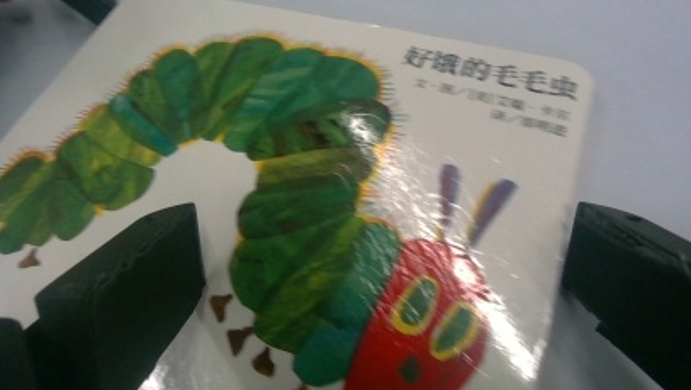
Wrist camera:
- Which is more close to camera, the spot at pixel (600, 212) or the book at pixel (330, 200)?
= spot at pixel (600, 212)
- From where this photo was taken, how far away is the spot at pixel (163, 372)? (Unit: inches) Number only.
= 3
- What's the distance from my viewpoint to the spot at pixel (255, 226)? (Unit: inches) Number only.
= 4
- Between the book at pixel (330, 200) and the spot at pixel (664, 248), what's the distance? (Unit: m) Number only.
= 0.07
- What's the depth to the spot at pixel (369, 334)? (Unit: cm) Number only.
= 9
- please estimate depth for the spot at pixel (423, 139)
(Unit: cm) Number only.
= 10
